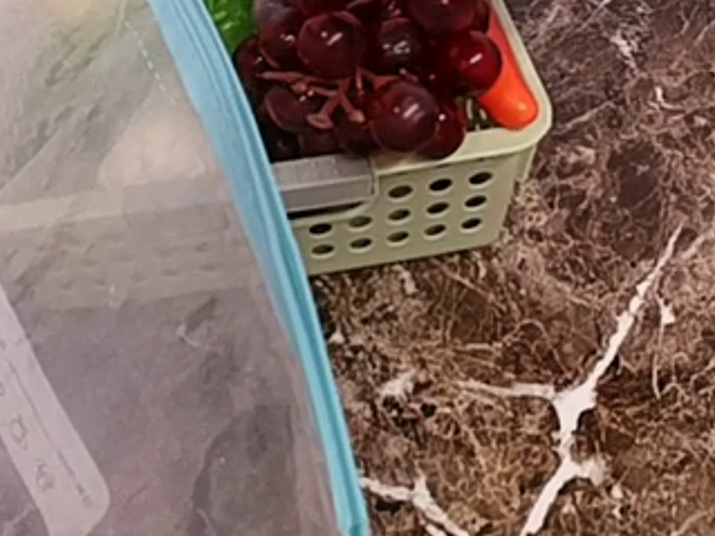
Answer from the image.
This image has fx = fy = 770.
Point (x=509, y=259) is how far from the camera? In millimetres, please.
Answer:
Looks like 316 mm.
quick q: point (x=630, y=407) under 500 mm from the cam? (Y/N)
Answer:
Y
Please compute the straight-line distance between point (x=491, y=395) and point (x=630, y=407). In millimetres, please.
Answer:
The distance is about 54 mm.
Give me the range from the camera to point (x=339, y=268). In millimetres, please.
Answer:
The depth is 310 mm.
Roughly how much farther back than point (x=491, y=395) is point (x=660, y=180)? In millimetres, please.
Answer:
Close to 50 mm.
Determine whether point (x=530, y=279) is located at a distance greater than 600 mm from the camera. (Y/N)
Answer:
N
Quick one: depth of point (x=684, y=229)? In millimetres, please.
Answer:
Looks like 320 mm.
